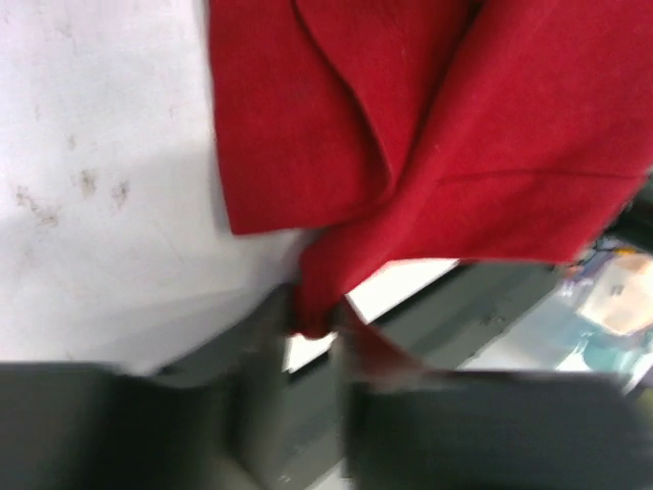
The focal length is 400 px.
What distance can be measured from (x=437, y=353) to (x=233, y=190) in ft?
0.769

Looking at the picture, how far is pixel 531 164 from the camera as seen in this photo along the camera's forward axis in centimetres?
14.1

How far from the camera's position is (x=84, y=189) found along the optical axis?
8.8 cm

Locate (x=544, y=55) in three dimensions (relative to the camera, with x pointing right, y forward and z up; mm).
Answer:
(67, 121, 59)

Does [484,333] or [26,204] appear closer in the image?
[26,204]

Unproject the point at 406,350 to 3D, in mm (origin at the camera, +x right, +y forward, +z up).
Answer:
(53, 258, -65)

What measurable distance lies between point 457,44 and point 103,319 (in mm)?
123

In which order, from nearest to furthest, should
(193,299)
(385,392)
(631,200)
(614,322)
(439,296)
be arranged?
1. (385,392)
2. (193,299)
3. (439,296)
4. (631,200)
5. (614,322)

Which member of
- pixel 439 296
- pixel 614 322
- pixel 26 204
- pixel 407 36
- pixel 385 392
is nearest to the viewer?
pixel 385 392

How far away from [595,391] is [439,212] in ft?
0.383

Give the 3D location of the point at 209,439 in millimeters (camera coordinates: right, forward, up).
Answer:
(-16, 56, -27)

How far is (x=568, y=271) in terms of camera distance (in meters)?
0.407

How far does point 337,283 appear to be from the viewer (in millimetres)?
136

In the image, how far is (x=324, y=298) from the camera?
0.457 feet

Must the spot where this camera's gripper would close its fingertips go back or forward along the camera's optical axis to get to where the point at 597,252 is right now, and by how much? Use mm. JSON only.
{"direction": "forward", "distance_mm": 294}

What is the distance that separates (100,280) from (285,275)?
0.202ft

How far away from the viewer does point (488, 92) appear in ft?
0.373

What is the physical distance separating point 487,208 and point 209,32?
10.8 centimetres

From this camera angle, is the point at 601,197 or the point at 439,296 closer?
the point at 601,197

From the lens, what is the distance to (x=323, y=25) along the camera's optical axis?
0.095m

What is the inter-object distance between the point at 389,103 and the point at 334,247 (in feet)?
0.159

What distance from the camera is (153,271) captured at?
4.38 inches

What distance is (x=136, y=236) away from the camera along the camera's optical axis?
0.102 m

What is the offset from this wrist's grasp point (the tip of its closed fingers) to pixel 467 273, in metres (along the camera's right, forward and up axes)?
(0.095, 0.101, 0.002)

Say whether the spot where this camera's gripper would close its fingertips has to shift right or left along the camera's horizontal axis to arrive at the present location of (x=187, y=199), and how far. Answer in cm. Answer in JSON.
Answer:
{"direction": "left", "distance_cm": 3.1}

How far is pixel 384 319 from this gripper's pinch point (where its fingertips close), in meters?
0.081

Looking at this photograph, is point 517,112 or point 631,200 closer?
point 517,112
